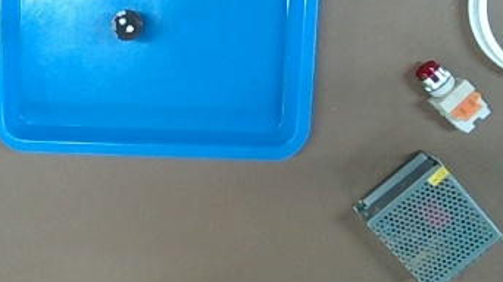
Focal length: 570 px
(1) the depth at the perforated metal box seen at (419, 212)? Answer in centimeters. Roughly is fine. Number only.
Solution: 59
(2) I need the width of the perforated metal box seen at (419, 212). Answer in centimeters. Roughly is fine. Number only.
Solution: 12
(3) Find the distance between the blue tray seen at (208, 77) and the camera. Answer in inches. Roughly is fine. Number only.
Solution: 24
